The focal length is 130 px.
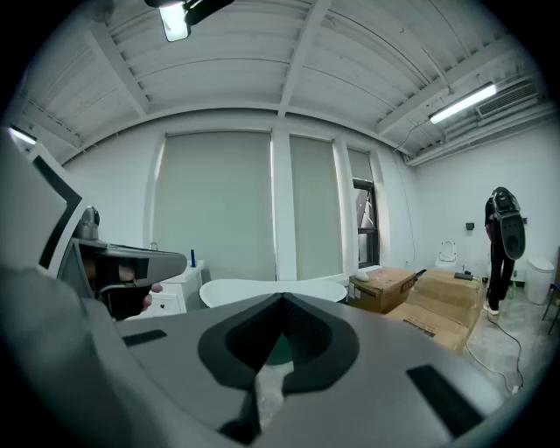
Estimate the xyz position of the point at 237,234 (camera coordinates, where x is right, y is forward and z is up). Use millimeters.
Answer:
(-526, 1541, -66)

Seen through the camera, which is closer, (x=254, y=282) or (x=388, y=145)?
(x=254, y=282)

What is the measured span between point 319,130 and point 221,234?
6.637ft

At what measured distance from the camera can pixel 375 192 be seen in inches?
82.33

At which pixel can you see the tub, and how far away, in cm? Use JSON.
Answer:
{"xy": [271, 289], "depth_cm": 137.2}

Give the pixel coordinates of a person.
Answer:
(499, 247)

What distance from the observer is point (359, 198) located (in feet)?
7.172

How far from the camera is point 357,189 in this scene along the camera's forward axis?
2.164 meters

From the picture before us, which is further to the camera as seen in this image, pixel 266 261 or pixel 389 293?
pixel 266 261

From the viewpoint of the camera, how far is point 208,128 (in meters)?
1.449

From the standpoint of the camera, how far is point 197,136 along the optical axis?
1.461 meters

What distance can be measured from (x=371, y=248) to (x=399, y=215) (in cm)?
81.0

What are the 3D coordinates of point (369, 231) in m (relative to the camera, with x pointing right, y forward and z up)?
(1.581, 2.119, -0.051)

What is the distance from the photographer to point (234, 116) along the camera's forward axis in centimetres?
140.0

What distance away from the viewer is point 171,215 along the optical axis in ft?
4.462

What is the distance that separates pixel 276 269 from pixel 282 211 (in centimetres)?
69.3

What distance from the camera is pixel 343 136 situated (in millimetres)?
1757

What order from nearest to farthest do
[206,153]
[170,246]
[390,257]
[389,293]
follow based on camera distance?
[389,293]
[170,246]
[206,153]
[390,257]

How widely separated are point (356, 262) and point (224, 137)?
253.1 centimetres
